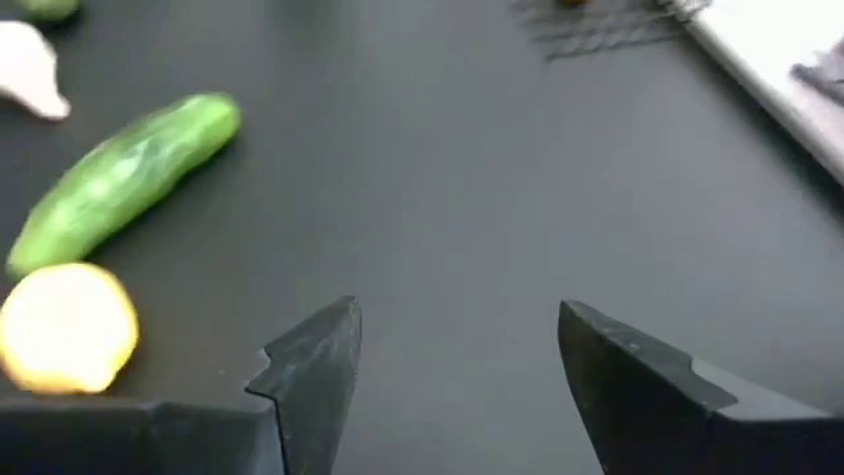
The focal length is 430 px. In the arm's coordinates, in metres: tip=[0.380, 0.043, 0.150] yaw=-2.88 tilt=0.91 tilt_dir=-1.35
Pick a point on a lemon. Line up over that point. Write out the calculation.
Lemon: at (69, 317)
Going straight down, the gripper lands at: (431, 415)
Offset right in the picture ≈ -0.177 m
Offset up in the picture ≈ 0.033 m
Picture right, in the arm's axes = (cos(yaw), sin(yaw)) = (cos(-2.88), sin(-2.88)) = (-0.966, -0.259)
Picture up, in the arm's axes = (-sin(yaw), cos(yaw)) = (0.259, -0.966)
Move = offset right × picture right + offset up × picture up = -0.177 × (-0.966, -0.259) + 0.033 × (0.259, -0.966) = (0.180, 0.014) m
Target = tip + move = (0.380, 0.043) + (0.180, 0.014) = (0.560, 0.057) m
Length of the move = √(0.180² + 0.014²) = 0.181 m
Lined up before the move (within 0.02 m)? 0.181 ≥ 0.02, so no
